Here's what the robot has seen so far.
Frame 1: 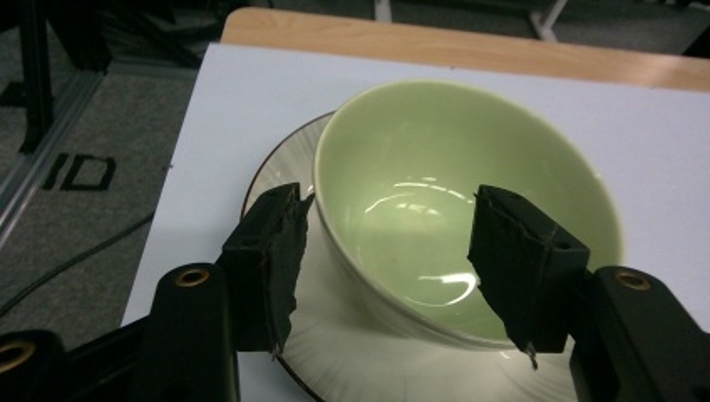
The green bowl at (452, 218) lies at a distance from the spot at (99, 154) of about 1043 mm.
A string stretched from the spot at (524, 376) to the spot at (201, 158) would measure 205 mm.
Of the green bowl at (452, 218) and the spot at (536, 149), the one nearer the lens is the spot at (536, 149).
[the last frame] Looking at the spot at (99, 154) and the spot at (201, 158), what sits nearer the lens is the spot at (201, 158).
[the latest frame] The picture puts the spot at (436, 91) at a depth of 171 mm.
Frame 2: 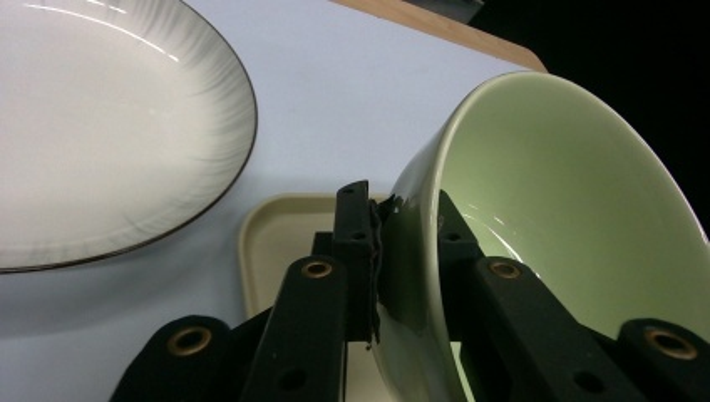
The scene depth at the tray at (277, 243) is 196 mm.
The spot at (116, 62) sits 199 mm from the camera.
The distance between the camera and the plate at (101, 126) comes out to 181 mm.
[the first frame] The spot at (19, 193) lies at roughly 850 mm from the camera.
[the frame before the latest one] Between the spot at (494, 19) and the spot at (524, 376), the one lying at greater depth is the spot at (494, 19).
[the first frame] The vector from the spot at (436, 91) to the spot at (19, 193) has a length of 1072 mm.
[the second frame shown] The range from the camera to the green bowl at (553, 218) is 182 mm.
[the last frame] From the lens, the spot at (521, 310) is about 60 mm away.
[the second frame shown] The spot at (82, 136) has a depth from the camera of 174 mm.
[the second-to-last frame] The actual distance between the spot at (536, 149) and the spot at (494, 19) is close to 1743 mm.
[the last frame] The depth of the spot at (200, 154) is 191 mm.
